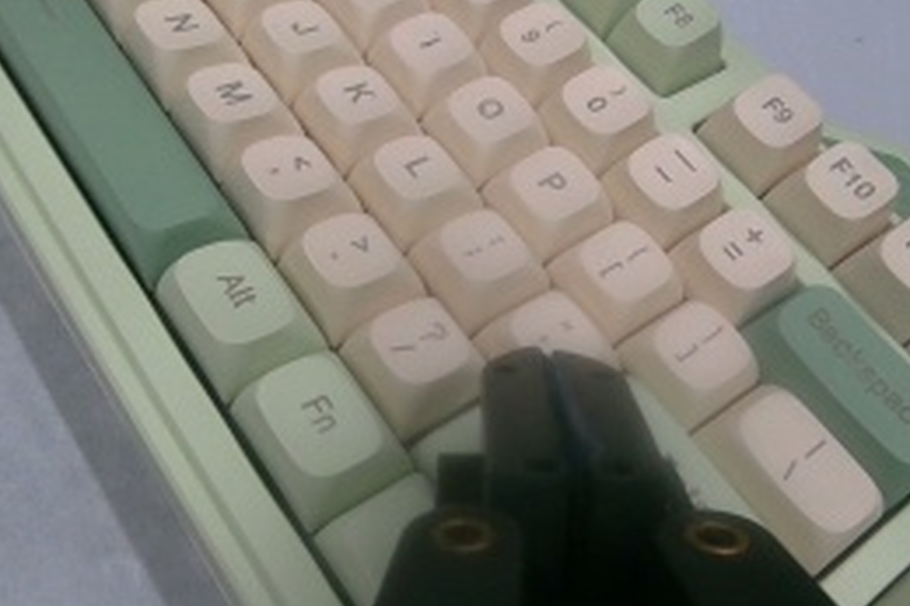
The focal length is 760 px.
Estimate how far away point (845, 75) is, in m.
0.219
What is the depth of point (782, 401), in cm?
11.8
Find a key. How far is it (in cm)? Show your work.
Location: (512, 239)
Edge pixels: (446, 222), (507, 307)
Size in the image = √((507 - 446)² + (307 - 222)²) = 105 px
True size ≈ 1.7 cm
Distance from the camera = focal length × true size / size in the image = 760 × 1.7 / 105 = 12.3 cm
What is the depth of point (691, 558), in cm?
6.9
